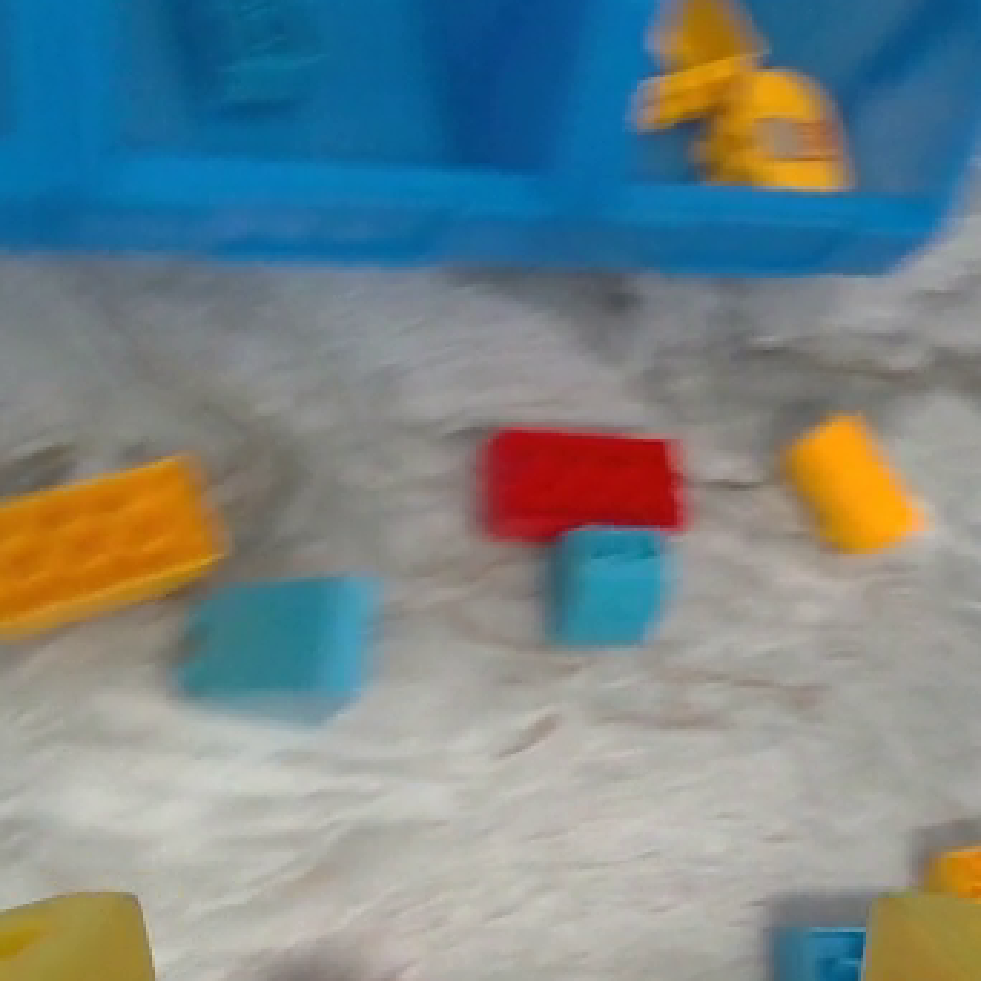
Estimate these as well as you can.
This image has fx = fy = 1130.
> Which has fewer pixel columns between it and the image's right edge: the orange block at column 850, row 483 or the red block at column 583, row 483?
the orange block
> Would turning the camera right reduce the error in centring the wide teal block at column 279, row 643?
no
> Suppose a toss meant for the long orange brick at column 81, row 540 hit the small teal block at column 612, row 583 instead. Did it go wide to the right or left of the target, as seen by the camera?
right
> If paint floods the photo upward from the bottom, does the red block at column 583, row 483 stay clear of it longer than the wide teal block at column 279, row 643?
yes
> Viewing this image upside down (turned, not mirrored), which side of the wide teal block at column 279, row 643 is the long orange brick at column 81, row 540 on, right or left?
right
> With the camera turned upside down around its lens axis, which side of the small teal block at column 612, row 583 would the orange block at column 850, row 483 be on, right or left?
left
